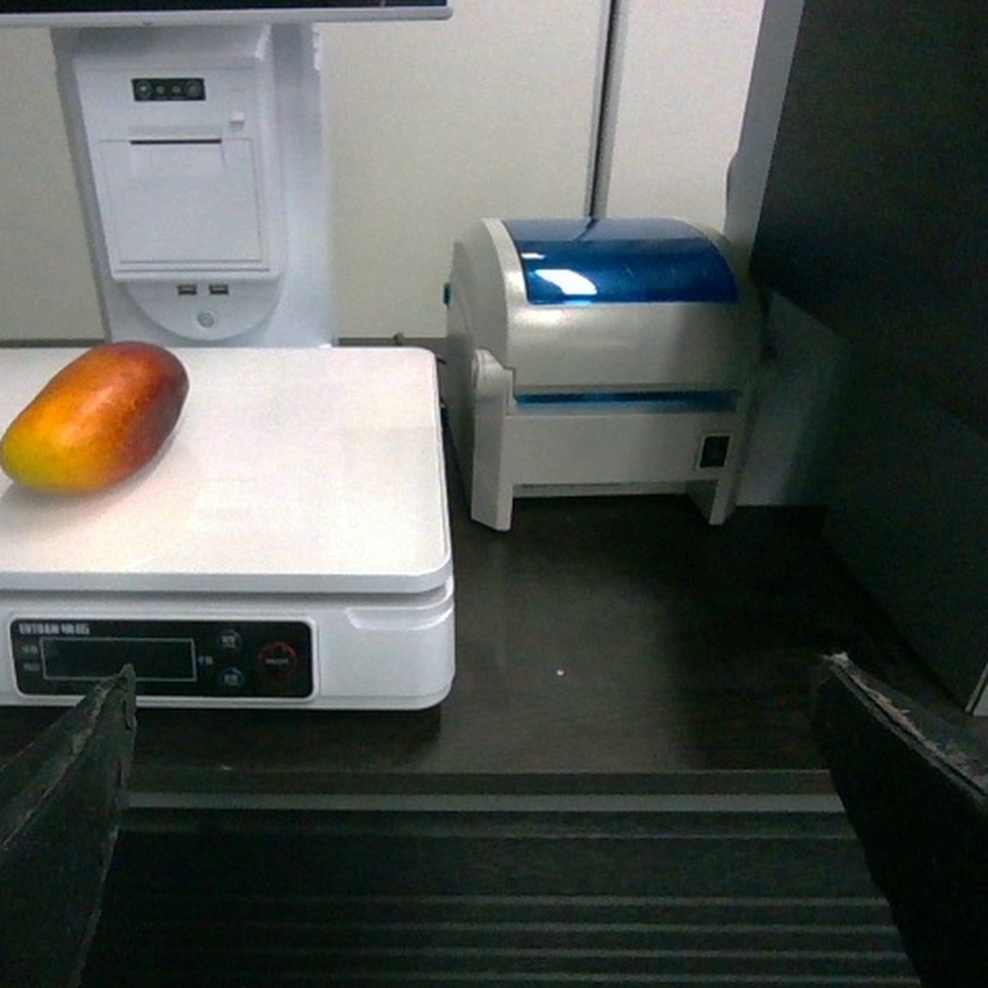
how far forward must the claw go to be level with the mango
Roughly is fine. Don't use digits.
eleven inches
How far is the mango laterally from where the fingertips are? Roughly is fine. Don't use digits.
left by six inches
